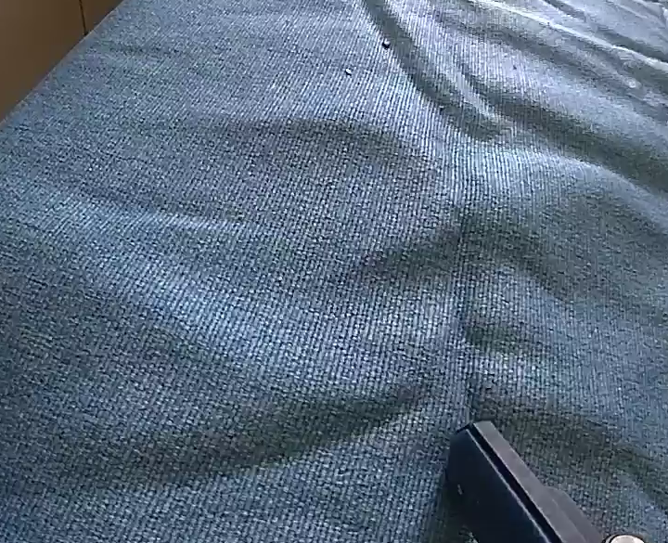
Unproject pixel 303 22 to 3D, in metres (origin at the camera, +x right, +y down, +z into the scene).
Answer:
(-0.008, -0.089, 0.192)

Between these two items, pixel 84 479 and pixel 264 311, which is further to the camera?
pixel 264 311

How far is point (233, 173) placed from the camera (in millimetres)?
142

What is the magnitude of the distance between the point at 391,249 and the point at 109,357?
69 mm

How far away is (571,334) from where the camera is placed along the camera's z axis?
13.0 cm

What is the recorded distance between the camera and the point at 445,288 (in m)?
0.132

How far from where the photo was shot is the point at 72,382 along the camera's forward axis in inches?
4.02

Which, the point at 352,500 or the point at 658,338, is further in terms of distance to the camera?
the point at 658,338

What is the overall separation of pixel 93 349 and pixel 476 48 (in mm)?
171

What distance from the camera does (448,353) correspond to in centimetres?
12.2

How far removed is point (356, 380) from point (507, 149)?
0.091 meters

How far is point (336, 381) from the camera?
114 mm

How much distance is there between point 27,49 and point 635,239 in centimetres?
118.5

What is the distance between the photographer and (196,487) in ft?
0.315

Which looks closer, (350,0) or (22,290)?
(22,290)

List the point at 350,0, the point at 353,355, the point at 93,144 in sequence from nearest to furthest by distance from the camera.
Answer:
the point at 353,355 → the point at 93,144 → the point at 350,0

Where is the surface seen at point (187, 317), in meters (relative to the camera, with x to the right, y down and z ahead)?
(-0.030, 0.010, 0.116)

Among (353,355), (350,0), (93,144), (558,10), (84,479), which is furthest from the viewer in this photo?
(558,10)

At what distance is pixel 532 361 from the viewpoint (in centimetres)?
12.4

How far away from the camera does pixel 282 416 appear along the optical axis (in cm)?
10.7

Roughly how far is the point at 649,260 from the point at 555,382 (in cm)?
5.8

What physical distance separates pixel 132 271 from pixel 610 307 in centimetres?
11.9

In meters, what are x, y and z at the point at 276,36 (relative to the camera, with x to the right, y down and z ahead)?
(-0.017, -0.080, 0.184)
